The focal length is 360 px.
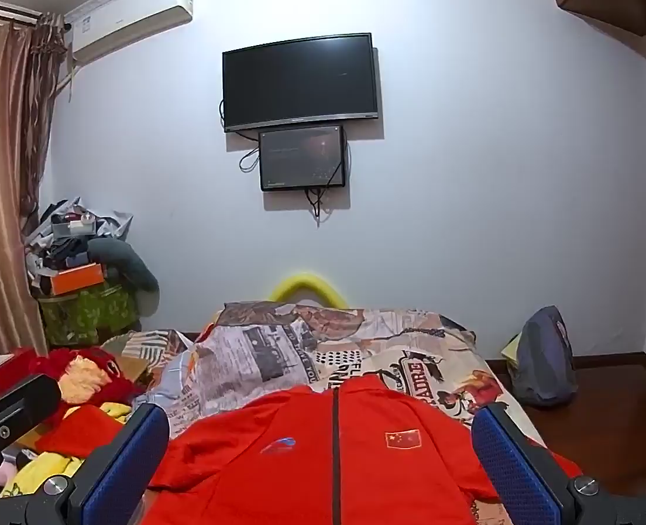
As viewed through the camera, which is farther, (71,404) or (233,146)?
(233,146)

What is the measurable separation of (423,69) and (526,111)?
533 millimetres

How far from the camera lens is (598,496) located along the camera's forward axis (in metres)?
0.05

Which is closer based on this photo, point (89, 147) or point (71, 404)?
point (71, 404)

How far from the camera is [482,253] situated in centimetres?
159.2

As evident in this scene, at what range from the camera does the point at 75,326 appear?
4.735ft

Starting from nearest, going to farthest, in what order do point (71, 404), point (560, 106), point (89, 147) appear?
point (71, 404), point (560, 106), point (89, 147)

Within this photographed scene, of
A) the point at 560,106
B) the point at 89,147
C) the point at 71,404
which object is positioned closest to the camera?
the point at 71,404

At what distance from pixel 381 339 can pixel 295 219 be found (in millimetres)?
922

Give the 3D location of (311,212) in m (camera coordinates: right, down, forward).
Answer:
(-0.056, -0.238, 1.680)

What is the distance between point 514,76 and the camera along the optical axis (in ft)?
4.60

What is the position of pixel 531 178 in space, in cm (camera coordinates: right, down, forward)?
(99.3, -43.0, 148.8)

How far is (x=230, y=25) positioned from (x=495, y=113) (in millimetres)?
1388

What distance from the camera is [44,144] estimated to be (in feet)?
5.56

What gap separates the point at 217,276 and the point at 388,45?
1439mm

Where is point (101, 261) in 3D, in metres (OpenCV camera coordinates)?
(-1.088, -0.033, 1.529)

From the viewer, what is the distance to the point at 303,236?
170.6 centimetres

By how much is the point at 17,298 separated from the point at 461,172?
229.6 centimetres

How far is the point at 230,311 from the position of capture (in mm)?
954

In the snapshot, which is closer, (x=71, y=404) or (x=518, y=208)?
(x=71, y=404)

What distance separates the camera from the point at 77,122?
1760 millimetres

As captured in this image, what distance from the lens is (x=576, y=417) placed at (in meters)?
1.19

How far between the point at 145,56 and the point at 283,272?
1508mm
